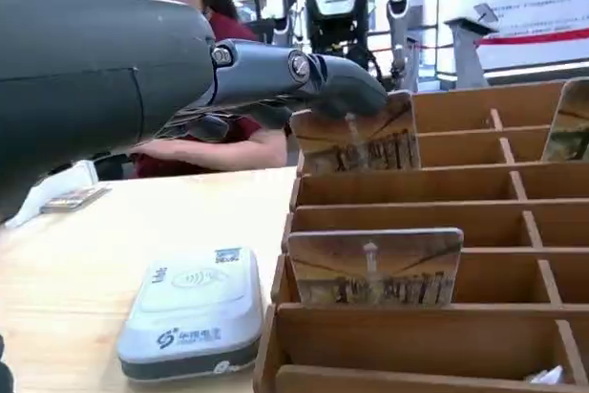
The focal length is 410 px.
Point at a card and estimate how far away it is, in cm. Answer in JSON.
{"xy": [392, 267], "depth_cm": 13.8}
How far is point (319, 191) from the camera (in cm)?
21.1
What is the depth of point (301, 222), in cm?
19.6
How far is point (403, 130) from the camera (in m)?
0.187
